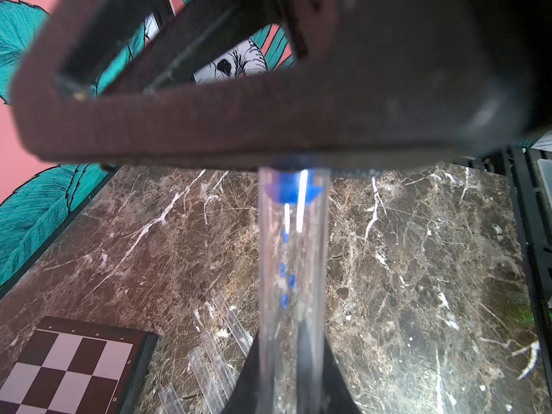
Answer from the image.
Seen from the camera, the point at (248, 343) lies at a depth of 31 centimetres.
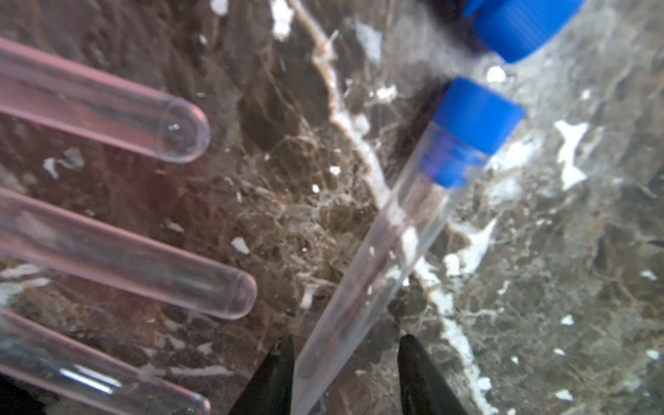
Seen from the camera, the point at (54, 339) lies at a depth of 11 centimetres.
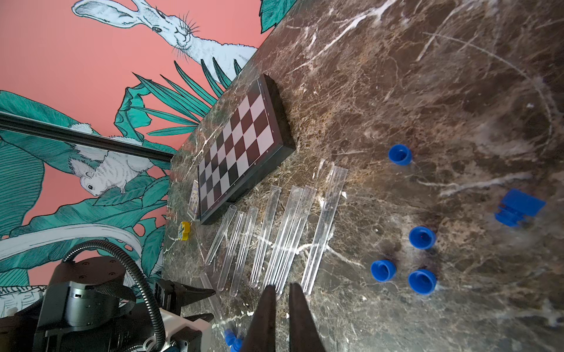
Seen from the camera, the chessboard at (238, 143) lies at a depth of 36 centimetres.
